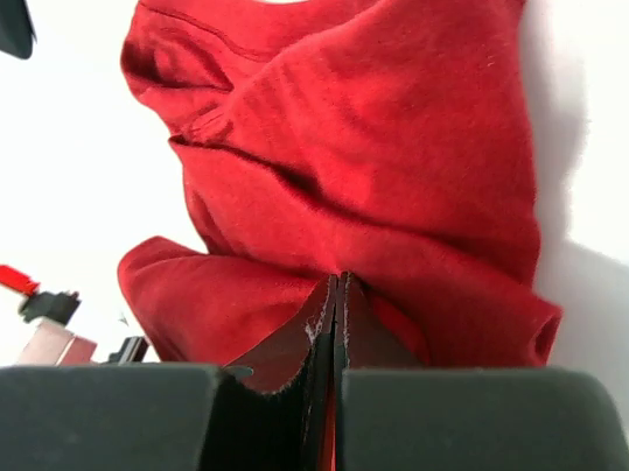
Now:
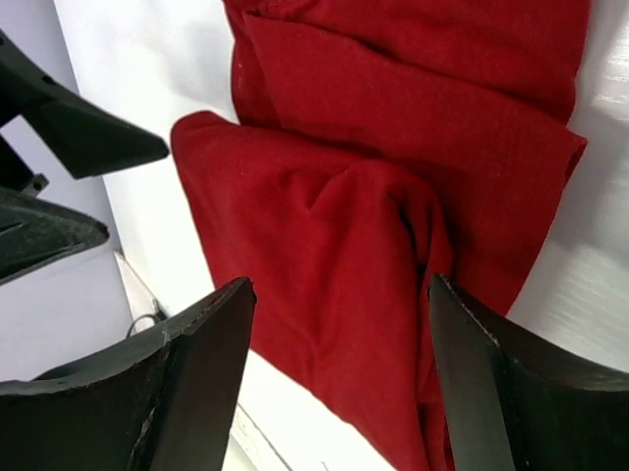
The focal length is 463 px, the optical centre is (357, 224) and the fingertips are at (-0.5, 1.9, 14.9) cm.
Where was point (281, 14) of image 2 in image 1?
[203, 139]
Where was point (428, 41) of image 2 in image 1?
[347, 176]
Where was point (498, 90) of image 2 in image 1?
[439, 238]
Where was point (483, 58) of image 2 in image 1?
[411, 200]
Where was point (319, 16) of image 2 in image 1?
[238, 142]
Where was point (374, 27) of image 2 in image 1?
[293, 155]
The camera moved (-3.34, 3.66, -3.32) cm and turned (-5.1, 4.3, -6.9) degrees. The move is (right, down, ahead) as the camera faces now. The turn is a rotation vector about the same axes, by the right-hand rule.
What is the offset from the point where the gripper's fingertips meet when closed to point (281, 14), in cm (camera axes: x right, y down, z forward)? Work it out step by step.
Match in image 1: (203, 139)
Lens distortion: small
Corrected for the turn = (203, 139) rotated by (5.1, -4.3, 6.9) degrees = (174, 71)
Shift in x = 174 - 281 = -107 px
Pixels from centre = 174 - 357 = -183 px
Depth = (focal length * move right - pixels from centre * move ahead) / shift = (463 * (-3.34) - (-183) * (-3.32)) / (-107) = (-1546.42 - 607.56) / (-107) = -2153.98 / (-107) = 20.1 cm
Right of the camera = (x - centre x) * depth / focal length = (281 - 357) * 20.1 / 463 = -3.3 cm
Down from the camera = (y - centre y) * depth / focal length = (14 - 224) * 20.1 / 463 = -9.1 cm
Offset = (right, down, depth) - fingertips = (-3.3, -9.1, 20.1) - (-0.5, 1.9, 14.9) = (-2.8, -11.0, 5.2) cm
Between the fingers? no
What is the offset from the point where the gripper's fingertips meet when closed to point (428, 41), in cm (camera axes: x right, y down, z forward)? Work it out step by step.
Match in image 1: (347, 176)
Lens distortion: small
Corrected for the turn = (347, 176) rotated by (5.1, -4.3, 6.9) degrees = (320, 131)
Shift in x = 320 - 428 = -108 px
Pixels from centre = 320 - 357 = -37 px
Depth = (focal length * move right - pixels from centre * move ahead) / shift = (463 * (-3.34) - (-37) * (-3.32)) / (-108) = (-1546.42 - 122.84) / (-108) = -1669.26 / (-108) = 15.5 cm
Right of the camera = (x - centre x) * depth / focal length = (428 - 357) * 15.5 / 463 = 2.4 cm
Down from the camera = (y - centre y) * depth / focal length = (41 - 224) * 15.5 / 463 = -6.1 cm
Offset = (right, down, depth) - fingertips = (2.4, -6.1, 15.5) - (-0.5, 1.9, 14.9) = (2.9, -8.0, 0.6) cm
Between the fingers? no
